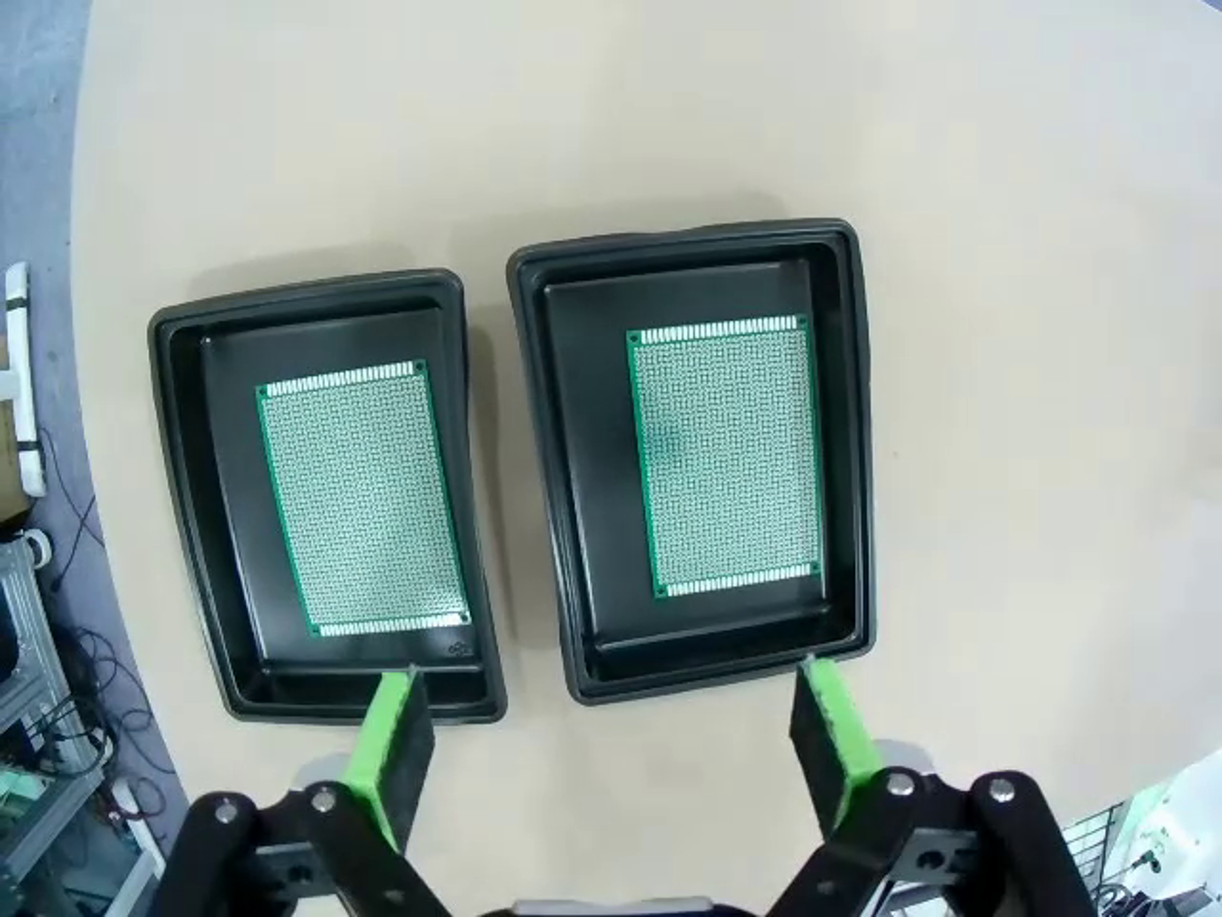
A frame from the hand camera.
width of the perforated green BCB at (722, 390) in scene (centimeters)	7.9
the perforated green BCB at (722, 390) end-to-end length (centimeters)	11.8
